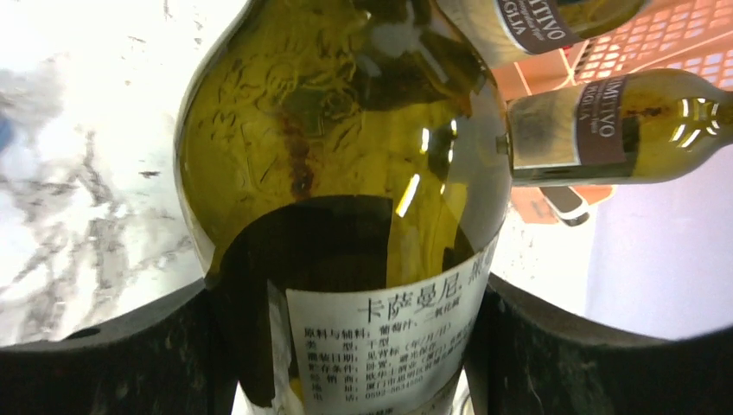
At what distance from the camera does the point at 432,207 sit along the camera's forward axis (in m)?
0.069

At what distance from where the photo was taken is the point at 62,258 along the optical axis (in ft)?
0.651

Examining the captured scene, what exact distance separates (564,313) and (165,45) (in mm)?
252

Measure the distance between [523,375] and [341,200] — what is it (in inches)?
1.98

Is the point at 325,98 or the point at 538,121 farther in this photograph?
the point at 538,121

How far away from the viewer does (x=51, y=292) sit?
7.71 inches

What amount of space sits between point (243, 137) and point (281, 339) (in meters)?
0.040

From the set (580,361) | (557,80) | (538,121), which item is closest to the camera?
(580,361)

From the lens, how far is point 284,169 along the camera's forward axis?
68 mm

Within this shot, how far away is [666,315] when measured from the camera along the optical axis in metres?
0.529

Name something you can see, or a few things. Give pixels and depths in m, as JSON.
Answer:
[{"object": "dark green wine bottle", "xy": [346, 173], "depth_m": 0.067}]

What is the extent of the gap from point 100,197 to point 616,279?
2.196 feet

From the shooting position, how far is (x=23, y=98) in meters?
0.188

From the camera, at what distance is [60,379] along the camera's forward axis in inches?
1.94

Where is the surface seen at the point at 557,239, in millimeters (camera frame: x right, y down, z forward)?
(271, 43, 537)

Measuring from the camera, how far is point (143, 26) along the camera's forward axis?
8.63 inches

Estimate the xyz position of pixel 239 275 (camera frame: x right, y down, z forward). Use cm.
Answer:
(-2.6, 1.3, 7.4)

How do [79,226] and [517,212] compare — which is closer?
[79,226]
